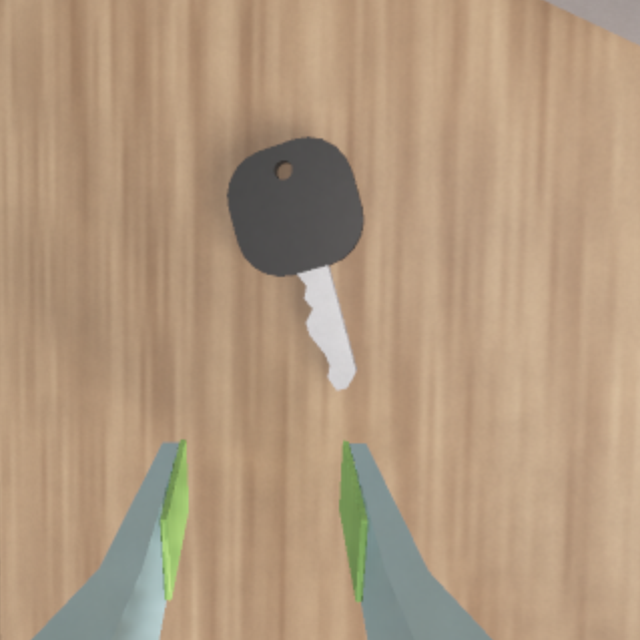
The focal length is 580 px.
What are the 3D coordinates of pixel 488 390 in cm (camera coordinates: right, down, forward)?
(3.4, 1.4, 12.4)

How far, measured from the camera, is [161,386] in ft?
0.440

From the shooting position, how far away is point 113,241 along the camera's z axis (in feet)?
0.436

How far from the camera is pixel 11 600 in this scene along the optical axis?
0.145 meters

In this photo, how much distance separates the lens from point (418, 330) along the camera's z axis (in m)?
0.125

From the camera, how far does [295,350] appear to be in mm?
129

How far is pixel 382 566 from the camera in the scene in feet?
0.271

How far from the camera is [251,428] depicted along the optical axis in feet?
0.432

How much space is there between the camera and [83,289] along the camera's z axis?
5.31 inches
